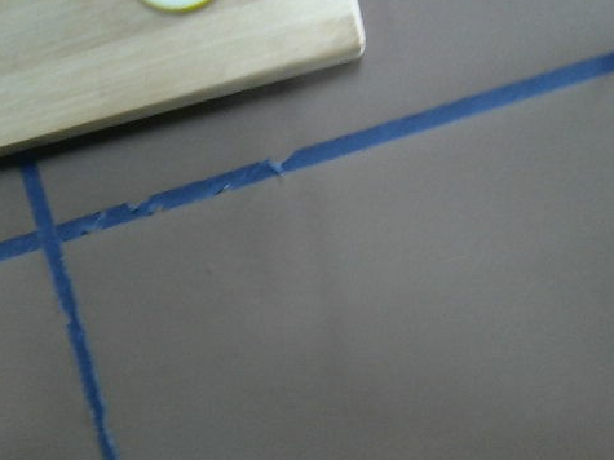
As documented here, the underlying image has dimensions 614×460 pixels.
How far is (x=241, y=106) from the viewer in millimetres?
313

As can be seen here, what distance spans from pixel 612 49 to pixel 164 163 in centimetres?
23.5

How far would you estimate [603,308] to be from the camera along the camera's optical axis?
30.9cm

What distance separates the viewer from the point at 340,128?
1.021 feet

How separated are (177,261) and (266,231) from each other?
0.050m

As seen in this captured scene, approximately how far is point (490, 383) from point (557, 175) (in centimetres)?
11.2

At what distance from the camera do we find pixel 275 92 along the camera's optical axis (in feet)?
1.023

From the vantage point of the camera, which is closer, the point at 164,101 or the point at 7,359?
the point at 164,101

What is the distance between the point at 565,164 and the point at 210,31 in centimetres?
19.1

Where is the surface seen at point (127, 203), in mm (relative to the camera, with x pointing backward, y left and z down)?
(-315, 96, -14)

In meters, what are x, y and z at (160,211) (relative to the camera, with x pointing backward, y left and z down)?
(-0.315, 0.078, -0.010)

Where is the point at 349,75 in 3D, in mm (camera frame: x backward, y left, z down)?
(-310, -22, -80)

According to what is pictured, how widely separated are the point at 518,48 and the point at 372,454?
0.730 feet

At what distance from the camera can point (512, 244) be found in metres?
0.310

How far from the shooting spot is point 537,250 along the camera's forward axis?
0.310 m

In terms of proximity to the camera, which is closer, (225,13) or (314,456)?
(225,13)

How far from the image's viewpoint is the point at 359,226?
31.2 centimetres

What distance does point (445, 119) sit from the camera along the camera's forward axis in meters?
0.310

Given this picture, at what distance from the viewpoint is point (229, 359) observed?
316 mm
